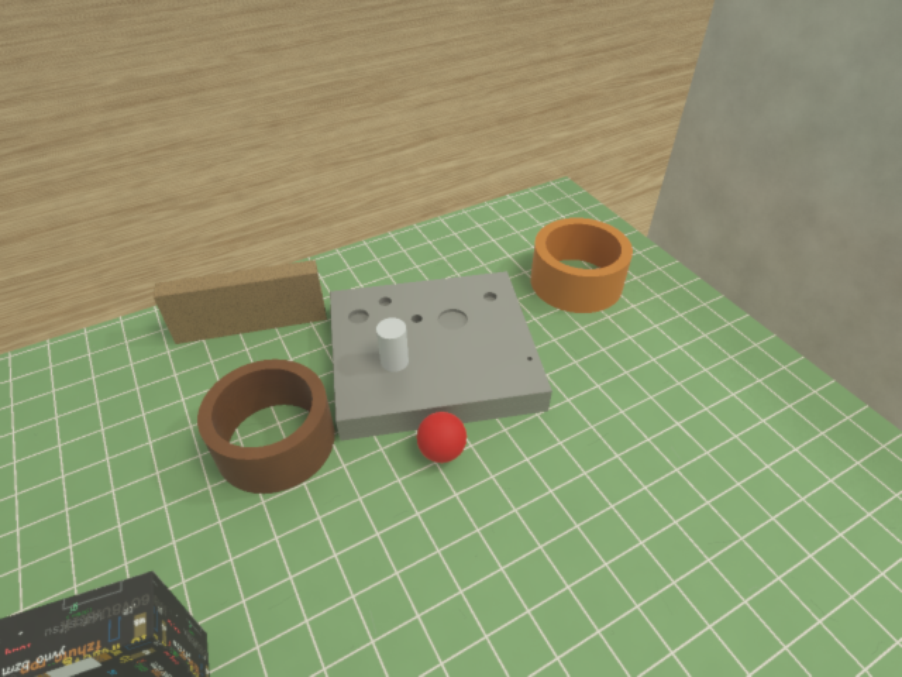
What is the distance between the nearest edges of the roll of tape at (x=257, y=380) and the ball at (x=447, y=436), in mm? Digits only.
70
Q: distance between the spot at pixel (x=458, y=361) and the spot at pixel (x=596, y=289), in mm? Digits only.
163
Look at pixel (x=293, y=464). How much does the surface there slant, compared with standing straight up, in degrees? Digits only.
0
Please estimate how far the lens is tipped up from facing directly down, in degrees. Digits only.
44
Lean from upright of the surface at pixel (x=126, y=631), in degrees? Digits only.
90
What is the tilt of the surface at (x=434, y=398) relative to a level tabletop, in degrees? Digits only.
1
